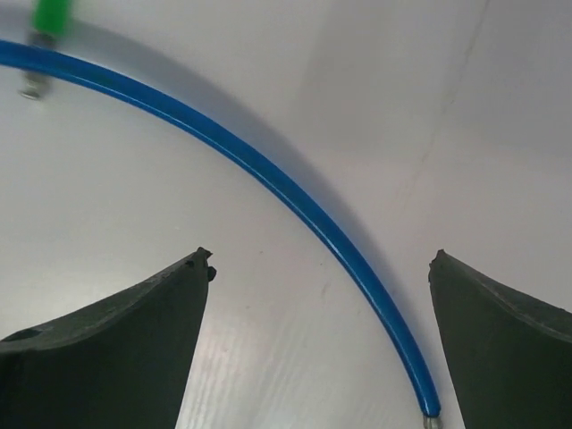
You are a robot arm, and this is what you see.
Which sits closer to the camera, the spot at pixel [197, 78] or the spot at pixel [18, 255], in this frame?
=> the spot at pixel [197, 78]
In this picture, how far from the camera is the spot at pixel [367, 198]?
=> 20.4 centimetres
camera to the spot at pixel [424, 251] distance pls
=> 20.6 centimetres
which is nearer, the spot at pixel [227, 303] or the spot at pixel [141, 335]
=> the spot at pixel [141, 335]
